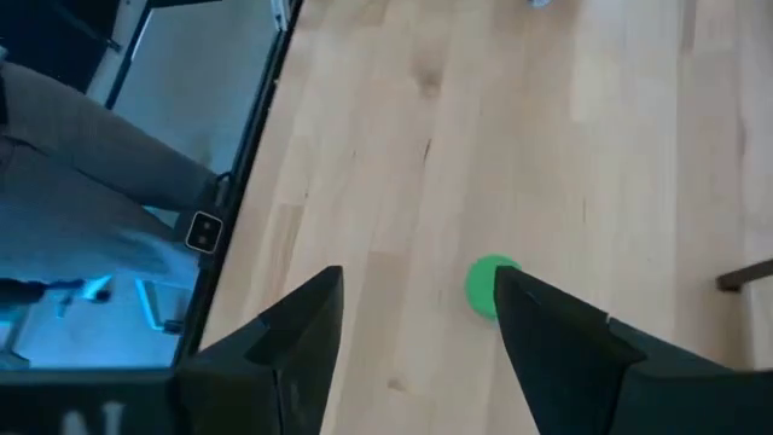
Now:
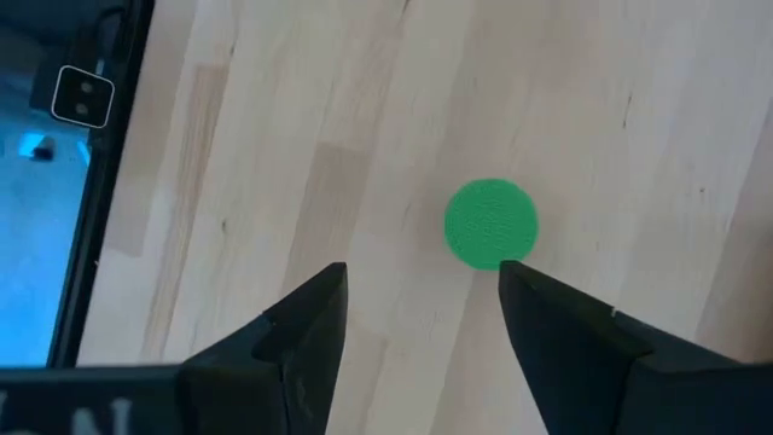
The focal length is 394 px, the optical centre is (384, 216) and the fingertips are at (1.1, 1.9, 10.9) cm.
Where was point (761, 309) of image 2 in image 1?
[717, 341]
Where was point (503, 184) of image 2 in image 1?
[500, 257]
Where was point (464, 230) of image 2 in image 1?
[480, 293]
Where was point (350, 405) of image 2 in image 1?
out of view
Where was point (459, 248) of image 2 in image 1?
[479, 308]
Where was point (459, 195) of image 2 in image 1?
[473, 267]
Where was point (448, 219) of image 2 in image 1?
[468, 289]
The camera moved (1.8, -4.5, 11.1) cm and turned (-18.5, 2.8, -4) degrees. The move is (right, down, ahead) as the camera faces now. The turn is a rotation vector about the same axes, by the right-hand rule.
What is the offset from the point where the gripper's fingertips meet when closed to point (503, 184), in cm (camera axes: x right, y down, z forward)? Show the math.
Same point in image 1: (500, 257)
Lens distortion: small
Corrected for the turn = (500, 257) rotated by (18.5, -2.8, 4) degrees = (482, 136)
Disparity in y = 136 - 184 = -48 px
Pixels from centre = 136 - 216 = -80 px
Depth = (focal length * move down - pixels from centre * move ahead) / disparity = (394 * (-4.5) - (-80) * 11.1) / (-48) = (-1773 - (-888)) / (-48) = -885 / (-48) = 18.4 cm
Right of the camera = (x - centre x) * depth / focal length = (503 - 384) * 18.4 / 394 = 5.6 cm
Down from the camera = (y - centre y) * depth / focal length = (184 - 216) * 18.4 / 394 = -1.5 cm
Offset = (right, down, depth) - fingertips = (5.6, -1.5, 18.4) - (1.1, 1.9, 10.9) = (4.5, -3.4, 7.5) cm
Between the fingers? no
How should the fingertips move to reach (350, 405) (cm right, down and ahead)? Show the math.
Same point in image 1: out of view, so can't triangulate
Depth: about 29.9 cm
Right of the camera = (x - centre x) * depth / focal length = (350 - 384) * 29.9 / 394 = -2.6 cm
Down from the camera = (y - centre y) * depth / focal length = (405 - 216) * 29.9 / 394 = 14.3 cm
Offset = (right, down, depth) - fingertips = (-2.6, 14.3, 29.9) - (1.1, 1.9, 10.9) = (-3.7, 12.4, 19.0) cm
Between the fingers? no
